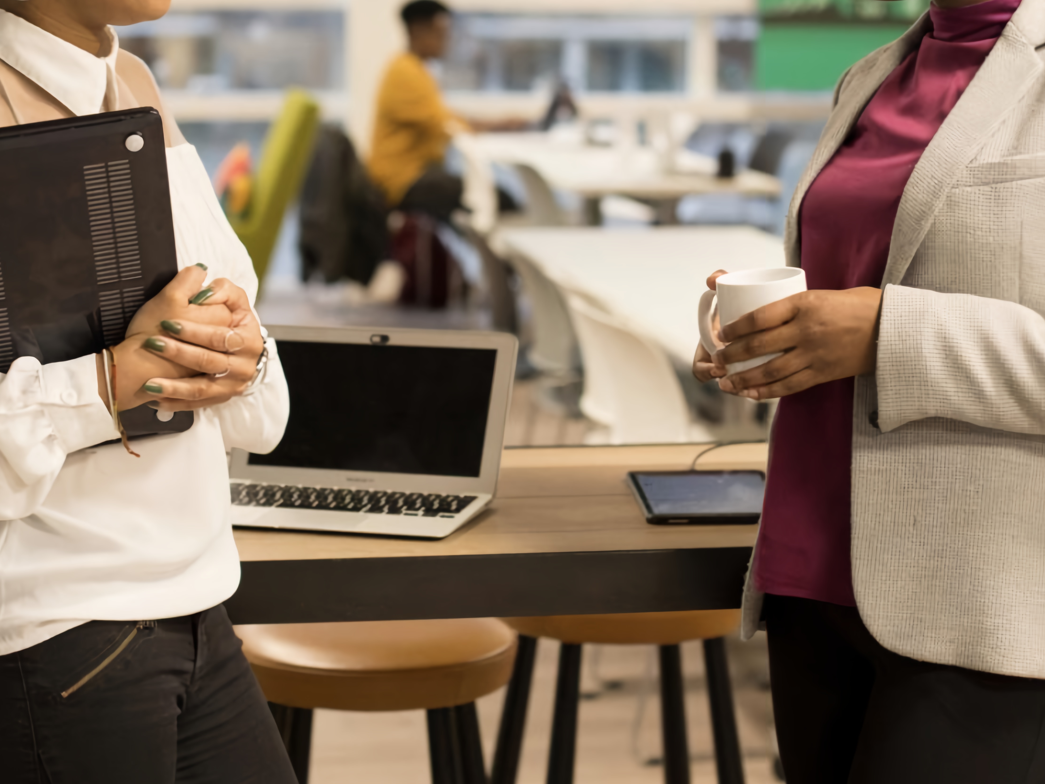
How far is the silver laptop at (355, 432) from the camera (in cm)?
187.0
